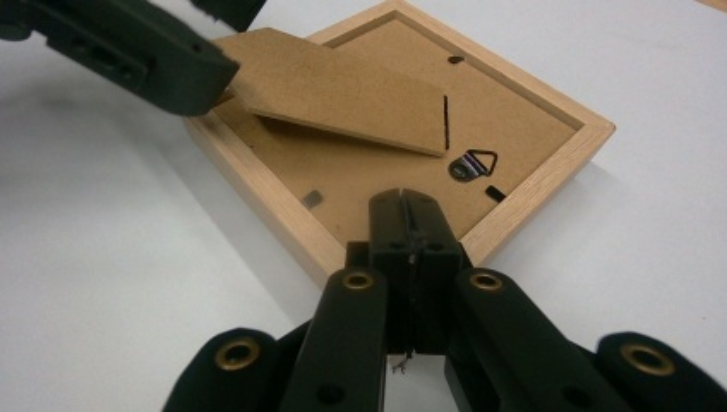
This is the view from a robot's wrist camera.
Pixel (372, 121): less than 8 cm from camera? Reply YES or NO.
NO
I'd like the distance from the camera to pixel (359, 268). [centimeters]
7.2 cm
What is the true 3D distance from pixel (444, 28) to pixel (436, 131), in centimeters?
7.5 cm
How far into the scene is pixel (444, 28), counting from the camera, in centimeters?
17.3 cm
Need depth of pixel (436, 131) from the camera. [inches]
5.0 in
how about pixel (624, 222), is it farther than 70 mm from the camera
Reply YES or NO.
YES
